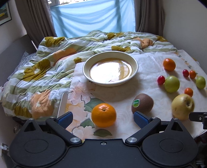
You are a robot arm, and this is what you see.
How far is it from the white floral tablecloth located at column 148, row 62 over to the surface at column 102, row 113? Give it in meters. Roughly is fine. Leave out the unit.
0.31
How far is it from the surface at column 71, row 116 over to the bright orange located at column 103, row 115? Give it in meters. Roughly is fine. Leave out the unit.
0.08
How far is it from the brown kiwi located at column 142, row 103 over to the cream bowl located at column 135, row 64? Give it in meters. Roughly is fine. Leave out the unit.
0.17
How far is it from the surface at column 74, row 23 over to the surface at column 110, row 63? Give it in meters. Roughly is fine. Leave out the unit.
1.34
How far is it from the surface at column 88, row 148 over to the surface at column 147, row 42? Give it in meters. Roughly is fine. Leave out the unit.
1.05
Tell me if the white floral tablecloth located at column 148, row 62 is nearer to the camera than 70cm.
Yep
